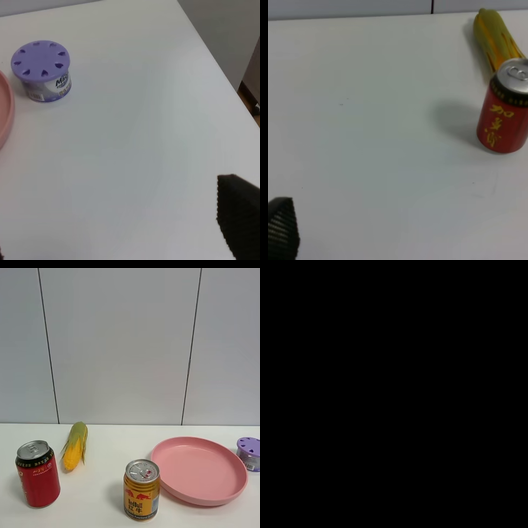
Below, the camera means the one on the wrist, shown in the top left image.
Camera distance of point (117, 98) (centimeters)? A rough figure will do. around 43 cm
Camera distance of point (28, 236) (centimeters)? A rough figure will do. around 33 cm
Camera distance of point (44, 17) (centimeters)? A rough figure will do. around 53 cm
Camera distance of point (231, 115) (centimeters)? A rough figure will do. around 41 cm
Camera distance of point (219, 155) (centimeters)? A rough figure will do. around 38 cm
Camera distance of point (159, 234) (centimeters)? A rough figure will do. around 33 cm
